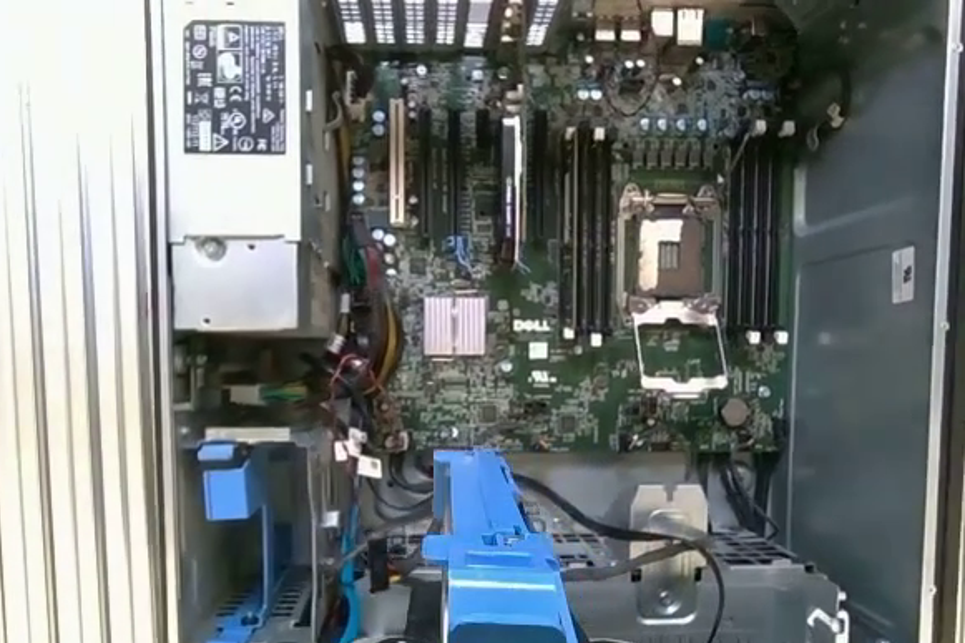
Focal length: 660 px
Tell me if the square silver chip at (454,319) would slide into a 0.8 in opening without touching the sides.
no
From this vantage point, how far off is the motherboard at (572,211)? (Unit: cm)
The camera is 48.0 cm from the motherboard at (572,211).
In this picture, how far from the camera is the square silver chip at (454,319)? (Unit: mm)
Looks like 483 mm.
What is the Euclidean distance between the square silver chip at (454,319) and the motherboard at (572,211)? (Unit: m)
Estimated: 0.117 m.
